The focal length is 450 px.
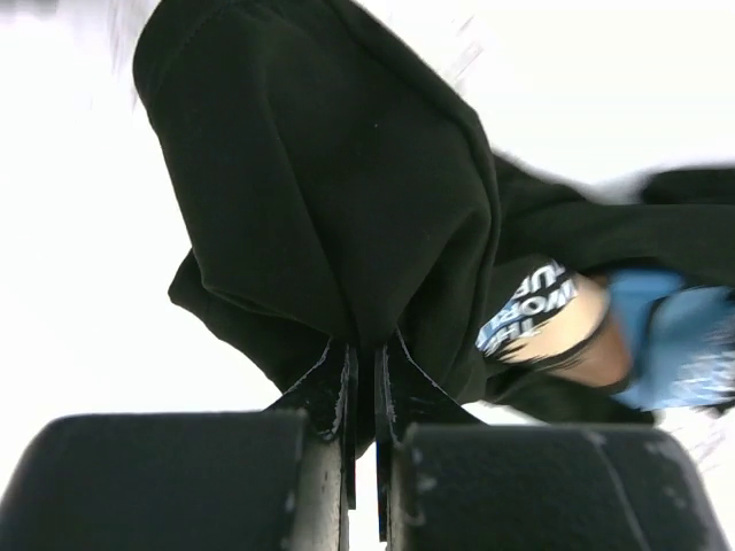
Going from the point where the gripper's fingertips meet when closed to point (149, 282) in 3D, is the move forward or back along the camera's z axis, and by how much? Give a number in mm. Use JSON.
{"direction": "forward", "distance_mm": 84}

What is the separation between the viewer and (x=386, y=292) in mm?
130

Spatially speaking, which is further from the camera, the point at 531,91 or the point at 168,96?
the point at 531,91

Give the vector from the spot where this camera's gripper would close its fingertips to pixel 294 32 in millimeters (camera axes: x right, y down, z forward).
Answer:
(-26, -104, 7)

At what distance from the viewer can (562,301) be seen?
24.7cm

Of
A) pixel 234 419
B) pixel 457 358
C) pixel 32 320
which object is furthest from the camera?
pixel 32 320

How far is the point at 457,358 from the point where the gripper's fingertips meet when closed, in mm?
32

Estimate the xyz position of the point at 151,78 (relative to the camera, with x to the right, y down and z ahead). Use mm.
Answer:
(-73, -65, 146)

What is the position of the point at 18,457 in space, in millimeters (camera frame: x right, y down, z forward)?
(-192, 98, 241)

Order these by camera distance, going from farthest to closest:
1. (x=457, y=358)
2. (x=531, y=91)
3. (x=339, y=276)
(x=531, y=91), (x=457, y=358), (x=339, y=276)

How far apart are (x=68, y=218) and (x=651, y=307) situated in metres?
0.34

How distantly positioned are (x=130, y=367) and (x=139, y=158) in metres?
0.11

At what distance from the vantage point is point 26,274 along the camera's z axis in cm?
21.7

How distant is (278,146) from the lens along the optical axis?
14.0cm

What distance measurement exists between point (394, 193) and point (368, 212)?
0.44 inches

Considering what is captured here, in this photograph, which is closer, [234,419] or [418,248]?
[234,419]

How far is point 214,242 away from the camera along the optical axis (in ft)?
0.44

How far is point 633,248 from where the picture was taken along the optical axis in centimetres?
27.3

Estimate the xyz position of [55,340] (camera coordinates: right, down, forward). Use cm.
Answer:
(-16.4, 3.2, 22.9)

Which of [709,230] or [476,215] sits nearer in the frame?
[476,215]

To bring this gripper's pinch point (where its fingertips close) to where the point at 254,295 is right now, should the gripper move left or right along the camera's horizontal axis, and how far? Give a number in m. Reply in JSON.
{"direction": "left", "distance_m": 0.033}

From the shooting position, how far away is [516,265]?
244mm

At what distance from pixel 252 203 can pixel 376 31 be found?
0.267ft

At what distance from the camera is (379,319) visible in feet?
0.41

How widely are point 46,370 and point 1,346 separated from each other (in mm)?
23

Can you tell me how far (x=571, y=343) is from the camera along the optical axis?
0.834ft

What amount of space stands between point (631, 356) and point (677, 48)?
7.73 inches
